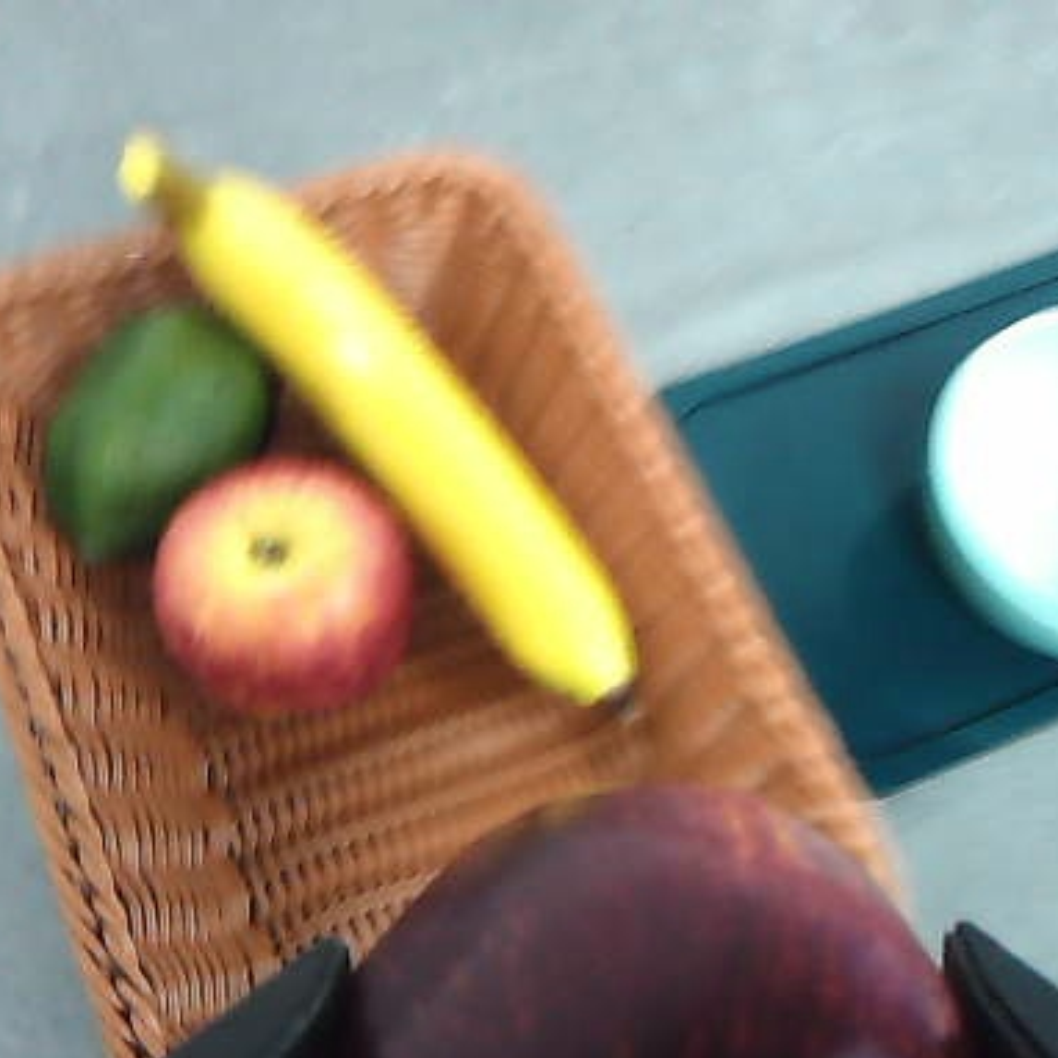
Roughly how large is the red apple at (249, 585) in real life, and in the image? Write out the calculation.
Real size ≈ 6.6 cm
Edges: (153, 585), (411, 585)
Size in pixels = 411 - 153 = 258 px
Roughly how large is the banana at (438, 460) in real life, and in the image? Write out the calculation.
Real size ≈ 18.2 cm
Edges: (201, 177), (628, 687)
Size in pixels = √((628 - 201)² + (687 - 177)²) = 665 px
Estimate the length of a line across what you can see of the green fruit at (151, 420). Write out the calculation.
Real size ≈ 7.4 cm
Edges: (50, 511), (242, 340)
Size in pixels = √((242 - 50)² + (511 - 340)²) = 257 px
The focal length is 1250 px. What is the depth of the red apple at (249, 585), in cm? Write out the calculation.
Depth = focal length × real size / size in pixels = 1250 × 6.6 / 258 = 32.0 cm
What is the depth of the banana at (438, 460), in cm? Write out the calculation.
Depth = focal length × real size / size in pixels = 1250 × 18.2 / 665 = 34.2 cm
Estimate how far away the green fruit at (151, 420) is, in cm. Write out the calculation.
Depth = focal length × real size / size in pixels = 1250 × 7.4 / 257 = 36.0 cm
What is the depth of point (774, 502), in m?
0.436
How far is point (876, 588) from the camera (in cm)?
43.0
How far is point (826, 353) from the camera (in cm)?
46.2
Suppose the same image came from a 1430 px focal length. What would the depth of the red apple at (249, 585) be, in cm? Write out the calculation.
Depth = focal length × real size / size in pixels = 1430 × 6.6 / 258 = 36.6 cm
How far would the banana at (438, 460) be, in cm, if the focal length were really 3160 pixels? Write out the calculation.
Depth = focal length × real size / size in pixels = 3160 × 18.2 / 665 = 86.5 cm
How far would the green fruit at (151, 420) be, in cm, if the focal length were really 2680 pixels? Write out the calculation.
Depth = focal length × real size / size in pixels = 2680 × 7.4 / 257 = 77.2 cm
